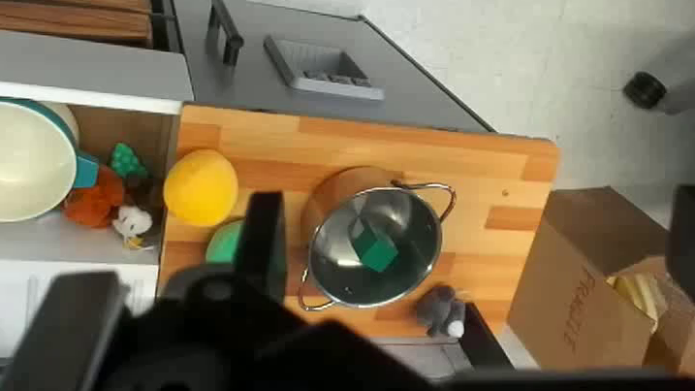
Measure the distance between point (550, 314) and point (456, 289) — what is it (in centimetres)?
60.5

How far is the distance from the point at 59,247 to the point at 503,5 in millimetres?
897

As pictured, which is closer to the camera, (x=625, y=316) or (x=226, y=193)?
(x=226, y=193)

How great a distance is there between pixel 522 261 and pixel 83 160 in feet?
1.569

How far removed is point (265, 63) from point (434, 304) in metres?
0.333

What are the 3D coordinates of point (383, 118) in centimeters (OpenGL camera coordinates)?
(3.6, 7.8, -71.5)

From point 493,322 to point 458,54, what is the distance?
0.606 m

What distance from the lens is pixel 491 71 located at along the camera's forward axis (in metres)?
1.323

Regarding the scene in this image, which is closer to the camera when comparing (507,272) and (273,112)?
(273,112)

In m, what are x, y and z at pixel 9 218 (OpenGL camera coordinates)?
(-0.311, -0.020, -0.668)

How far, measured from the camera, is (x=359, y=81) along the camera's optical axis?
78.3cm

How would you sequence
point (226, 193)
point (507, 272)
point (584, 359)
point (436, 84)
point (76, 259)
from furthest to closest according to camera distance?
1. point (584, 359)
2. point (436, 84)
3. point (507, 272)
4. point (76, 259)
5. point (226, 193)

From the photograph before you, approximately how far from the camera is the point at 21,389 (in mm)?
91

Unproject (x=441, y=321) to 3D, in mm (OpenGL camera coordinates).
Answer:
(102, -135, -779)

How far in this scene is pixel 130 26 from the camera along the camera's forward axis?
0.849m

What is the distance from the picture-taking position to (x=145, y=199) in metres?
0.714

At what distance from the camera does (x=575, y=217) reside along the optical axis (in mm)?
1377

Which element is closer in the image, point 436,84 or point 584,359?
point 436,84

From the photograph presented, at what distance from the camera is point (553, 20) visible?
1.306 m

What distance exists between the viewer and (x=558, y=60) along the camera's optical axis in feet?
4.423

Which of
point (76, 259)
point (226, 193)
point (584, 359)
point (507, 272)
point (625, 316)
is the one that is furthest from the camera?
point (584, 359)

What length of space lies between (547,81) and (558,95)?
0.043 metres

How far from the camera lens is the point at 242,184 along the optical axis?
667mm
